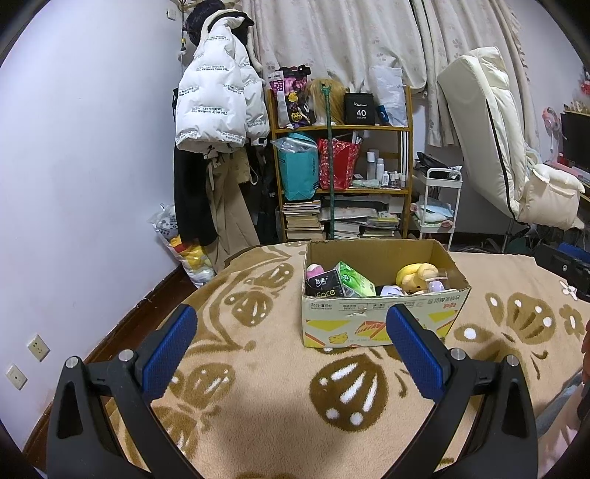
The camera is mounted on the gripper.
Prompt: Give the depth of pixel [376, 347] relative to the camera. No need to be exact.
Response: 31 cm

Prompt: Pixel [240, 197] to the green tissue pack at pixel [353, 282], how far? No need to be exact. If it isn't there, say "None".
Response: 90 cm

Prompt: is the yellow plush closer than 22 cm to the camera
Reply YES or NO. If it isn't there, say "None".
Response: NO

